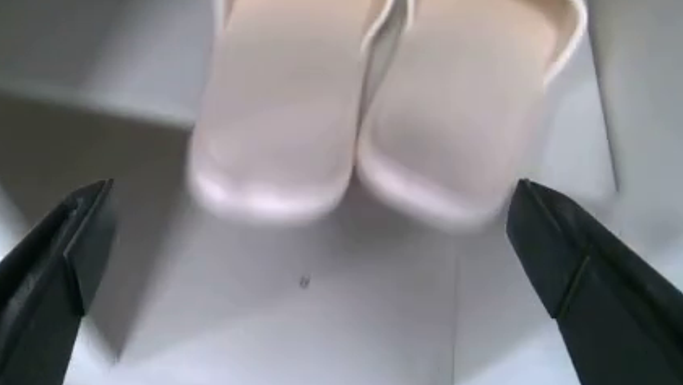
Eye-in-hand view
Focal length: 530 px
Using depth, how far is pixel (67, 72) from the slippers at (395, 73)?
1: 6.6 inches 2: 2.7 inches 3: 4.3 inches 4: 10.2 inches
Answer: 1
How far does the slippers at (395, 73) lie from the point of view of this shot?
1: 2.9 inches 2: 5.5 inches 3: 10.5 inches 4: 1.5 inches
Answer: 3
Could you tell me how far apart pixel (231, 358) and pixel (385, 341) really are?
1: 5.1 inches 2: 3.4 inches
Answer: 1
closer one? pixel (231, 358) / pixel (591, 80)
1: pixel (231, 358) 2: pixel (591, 80)
Answer: 2
